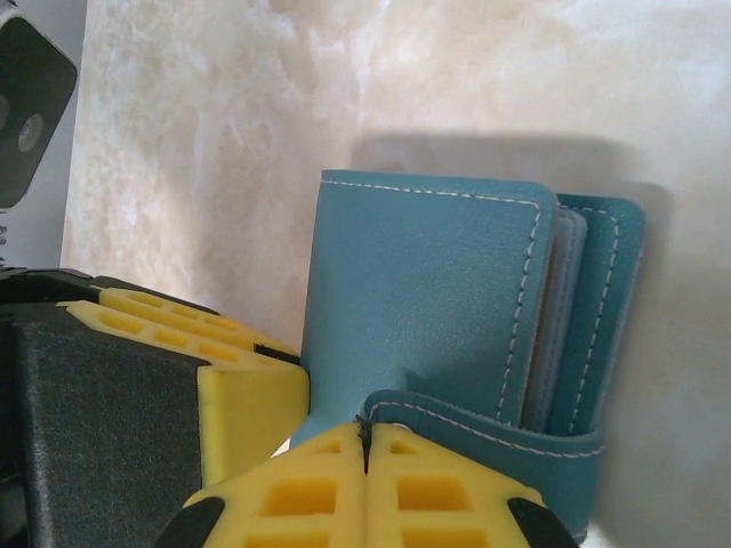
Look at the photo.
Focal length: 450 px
**Question:** Distance between pixel (611, 313) and the strap at (480, 428) please
Report lengths in mm.
**Answer:** 32

**Question:** what is distance of pixel (278, 125) to the camera
Report lengths in mm.
**Answer:** 165

**Question:** Distance, pixel (462, 39) to pixel (177, 191)? Report lengths in mm.
**Answer:** 171

**Question:** Depth to the strap at (480, 428), please. Report lengths in mm.
**Answer:** 85

